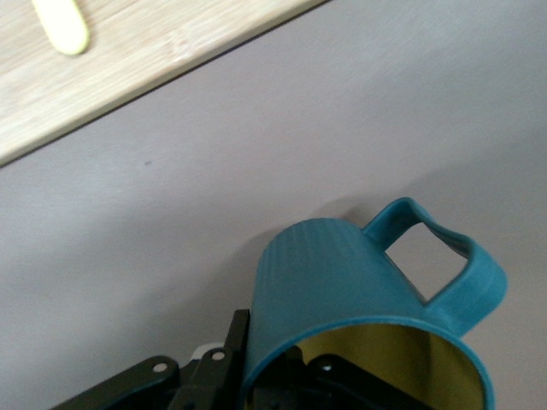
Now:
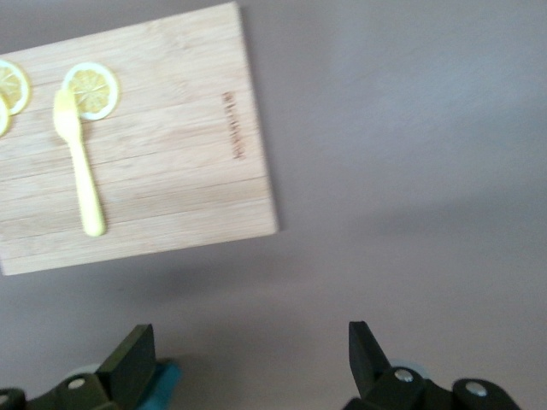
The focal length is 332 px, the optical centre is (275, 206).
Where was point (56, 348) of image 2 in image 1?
[72, 295]
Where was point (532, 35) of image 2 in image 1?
out of view
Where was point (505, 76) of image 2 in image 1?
out of view
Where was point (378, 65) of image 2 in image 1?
out of view
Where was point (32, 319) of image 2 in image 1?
[21, 254]
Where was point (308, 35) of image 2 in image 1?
out of view
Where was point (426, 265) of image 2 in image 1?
out of view
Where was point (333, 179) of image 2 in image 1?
out of view
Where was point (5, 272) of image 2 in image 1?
out of view
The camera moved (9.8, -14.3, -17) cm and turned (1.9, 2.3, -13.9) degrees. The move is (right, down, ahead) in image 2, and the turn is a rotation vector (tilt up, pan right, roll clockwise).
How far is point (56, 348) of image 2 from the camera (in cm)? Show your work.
Match in image 1: (72, 295)
Lens distortion: small
With the camera's turn undone = (72, 295) rotated by (-1.9, -2.3, 13.9) degrees = (34, 254)
Disparity in y = 254 - 348 = -94 px
Pixels from centre = 254 - 206 = 48 px
Depth = (focal length × move down - pixels from centre × move ahead) / disparity = (332 × (-14.3) - 48 × (-17)) / (-94) = (-4747.6 - (-816)) / (-94) = -3931.6 / (-94) = 41.8 cm
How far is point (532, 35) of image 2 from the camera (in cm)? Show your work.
Match in image 1: out of view, so can't triangulate
Estimated depth ≈ 31.9 cm
